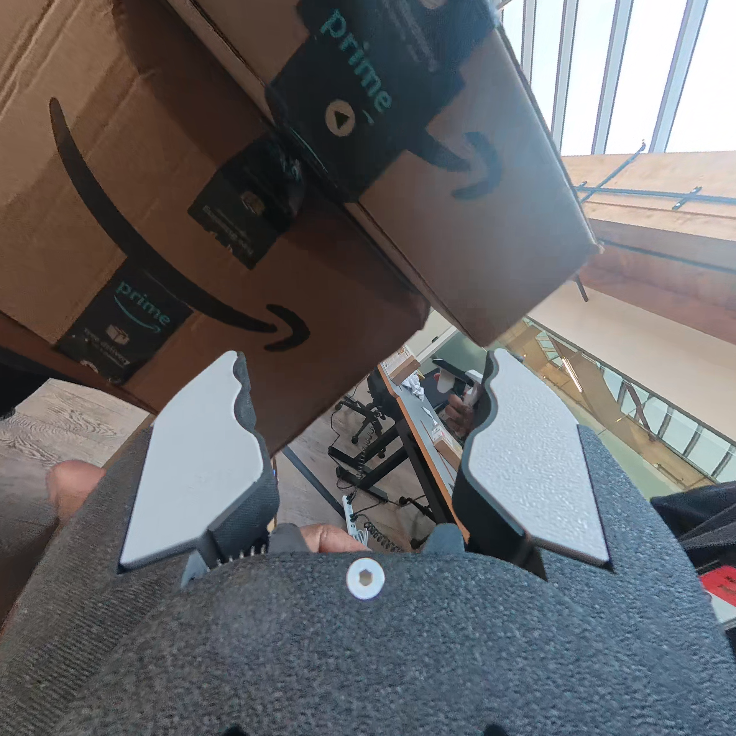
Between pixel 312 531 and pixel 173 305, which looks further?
pixel 173 305

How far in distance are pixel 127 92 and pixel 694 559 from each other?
2.156 feet

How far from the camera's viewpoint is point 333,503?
1.954m

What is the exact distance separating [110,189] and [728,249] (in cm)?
367.8

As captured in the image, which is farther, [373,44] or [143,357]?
[143,357]

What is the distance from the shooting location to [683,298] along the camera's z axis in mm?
3438

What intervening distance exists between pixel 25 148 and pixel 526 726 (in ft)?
1.422

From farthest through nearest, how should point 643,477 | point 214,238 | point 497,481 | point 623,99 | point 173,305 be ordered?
point 623,99 → point 643,477 → point 173,305 → point 214,238 → point 497,481

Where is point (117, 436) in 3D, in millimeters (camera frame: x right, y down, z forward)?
(-1089, 297, 1341)

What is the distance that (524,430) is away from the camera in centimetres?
8.3

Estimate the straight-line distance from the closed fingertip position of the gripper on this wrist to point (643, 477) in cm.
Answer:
414.1

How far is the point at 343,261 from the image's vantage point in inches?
12.27

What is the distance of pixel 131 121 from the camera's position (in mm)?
254

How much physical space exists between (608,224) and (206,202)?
416.8cm

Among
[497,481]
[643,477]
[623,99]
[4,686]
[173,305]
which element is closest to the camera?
[4,686]

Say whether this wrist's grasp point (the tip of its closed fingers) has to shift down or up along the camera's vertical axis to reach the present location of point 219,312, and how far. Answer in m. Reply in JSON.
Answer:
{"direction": "up", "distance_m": 0.048}

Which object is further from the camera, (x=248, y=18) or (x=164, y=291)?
(x=164, y=291)

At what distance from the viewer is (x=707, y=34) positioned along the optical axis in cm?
274.3

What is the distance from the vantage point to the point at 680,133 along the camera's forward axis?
3142mm

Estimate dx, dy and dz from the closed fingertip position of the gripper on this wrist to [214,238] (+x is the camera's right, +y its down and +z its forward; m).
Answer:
(-0.144, -0.113, 0.148)

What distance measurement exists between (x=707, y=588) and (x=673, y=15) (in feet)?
16.579

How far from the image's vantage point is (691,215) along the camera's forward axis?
8.436 feet

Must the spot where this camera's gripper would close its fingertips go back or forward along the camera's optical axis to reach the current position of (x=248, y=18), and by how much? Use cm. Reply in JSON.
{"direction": "forward", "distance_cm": 3.3}

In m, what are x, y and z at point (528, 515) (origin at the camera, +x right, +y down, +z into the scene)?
(0.033, 0.030, 0.063)

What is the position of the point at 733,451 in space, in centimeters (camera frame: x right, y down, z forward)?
(315.3, 72.3, 266.7)

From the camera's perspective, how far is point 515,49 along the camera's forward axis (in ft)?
14.739
